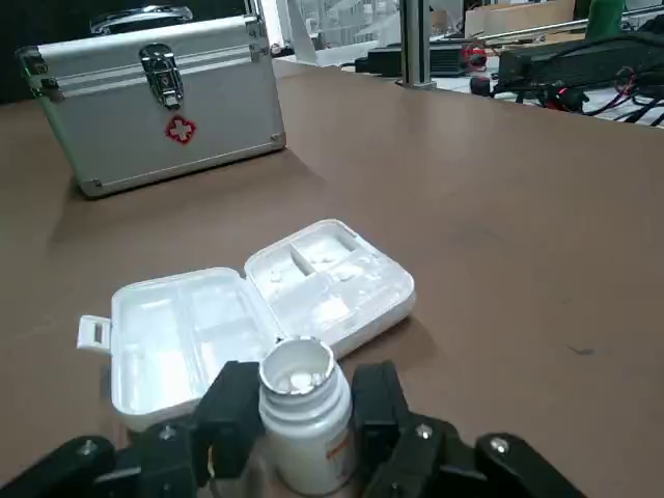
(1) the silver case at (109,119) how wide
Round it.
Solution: 15 centimetres
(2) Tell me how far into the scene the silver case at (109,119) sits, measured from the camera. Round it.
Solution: 43 centimetres
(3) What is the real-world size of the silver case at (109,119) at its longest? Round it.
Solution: 24 centimetres
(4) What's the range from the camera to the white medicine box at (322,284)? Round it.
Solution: 23 centimetres
